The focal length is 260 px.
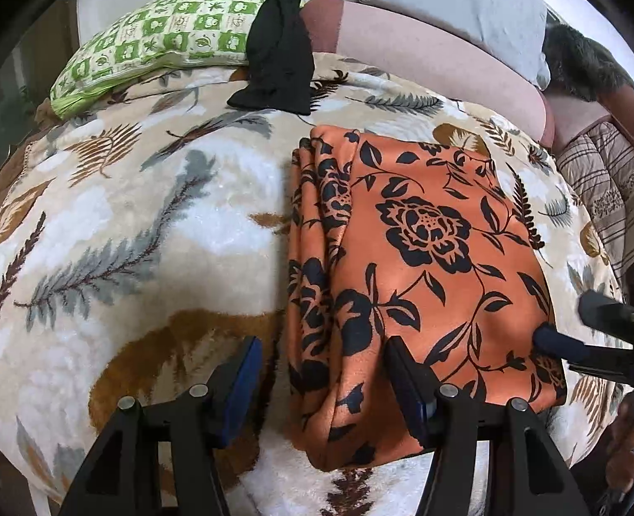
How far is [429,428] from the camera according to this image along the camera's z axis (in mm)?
59

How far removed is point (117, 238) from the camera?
0.541ft

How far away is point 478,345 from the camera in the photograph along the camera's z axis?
12.5cm

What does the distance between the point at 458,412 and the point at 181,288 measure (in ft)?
0.485

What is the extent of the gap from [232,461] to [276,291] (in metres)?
0.111

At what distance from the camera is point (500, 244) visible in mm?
169

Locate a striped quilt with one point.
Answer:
(605, 184)

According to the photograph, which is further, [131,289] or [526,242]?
[526,242]

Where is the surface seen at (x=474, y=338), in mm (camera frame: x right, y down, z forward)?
(94, 47, 127)

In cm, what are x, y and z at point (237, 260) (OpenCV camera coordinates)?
(-5.2, 0.1, 16.2)

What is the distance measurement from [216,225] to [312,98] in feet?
0.982

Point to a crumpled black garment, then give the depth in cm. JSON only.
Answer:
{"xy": [280, 58], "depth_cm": 30.7}

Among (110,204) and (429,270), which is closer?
(429,270)

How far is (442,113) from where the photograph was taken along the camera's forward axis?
1.328 ft

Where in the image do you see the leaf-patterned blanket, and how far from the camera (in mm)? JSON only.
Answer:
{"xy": [134, 221], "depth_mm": 176}

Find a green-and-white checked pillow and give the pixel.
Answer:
[156,41]

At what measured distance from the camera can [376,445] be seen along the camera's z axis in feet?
0.285

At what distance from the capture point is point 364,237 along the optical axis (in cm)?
14.6

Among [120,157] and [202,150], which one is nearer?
[202,150]

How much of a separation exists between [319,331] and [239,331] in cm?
5.1

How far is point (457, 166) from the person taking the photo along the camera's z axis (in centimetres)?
21.9
